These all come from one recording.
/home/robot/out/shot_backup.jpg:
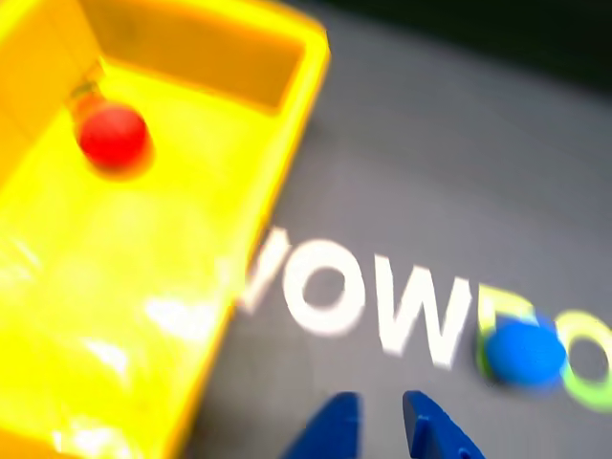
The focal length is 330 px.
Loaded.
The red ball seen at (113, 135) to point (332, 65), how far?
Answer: The red ball seen at (113, 135) and point (332, 65) sit about 182 millimeters from each other.
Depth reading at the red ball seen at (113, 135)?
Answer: Looking through the camera, the red ball seen at (113, 135) is about 191 millimeters away.
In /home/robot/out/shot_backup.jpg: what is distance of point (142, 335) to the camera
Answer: The distance from the camera to point (142, 335) is 176 millimeters.
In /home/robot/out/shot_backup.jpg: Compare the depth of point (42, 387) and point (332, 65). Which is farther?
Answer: Ranking point (42, 387) and point (332, 65) by depth, the farther comes out as point (332, 65).
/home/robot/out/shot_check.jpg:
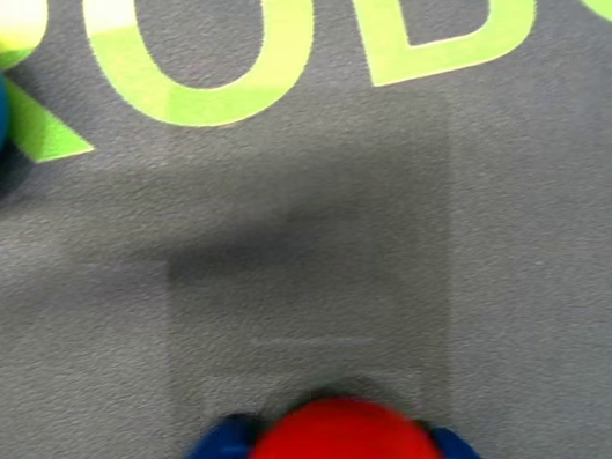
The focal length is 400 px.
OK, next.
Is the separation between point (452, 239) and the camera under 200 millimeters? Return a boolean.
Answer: true
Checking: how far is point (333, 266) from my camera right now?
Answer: Point (333, 266) lies at roughly 106 millimeters from the camera.
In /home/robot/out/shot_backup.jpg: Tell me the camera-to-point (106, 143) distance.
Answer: The depth of point (106, 143) is 190 millimeters.
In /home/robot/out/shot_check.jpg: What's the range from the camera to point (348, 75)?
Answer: The camera sees point (348, 75) at a depth of 107 millimeters.
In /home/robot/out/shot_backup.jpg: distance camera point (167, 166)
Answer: The range from the camera to point (167, 166) is 211 millimeters.
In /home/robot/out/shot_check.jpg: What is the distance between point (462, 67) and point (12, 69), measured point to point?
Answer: The real-world distance between point (462, 67) and point (12, 69) is approximately 117 millimeters.
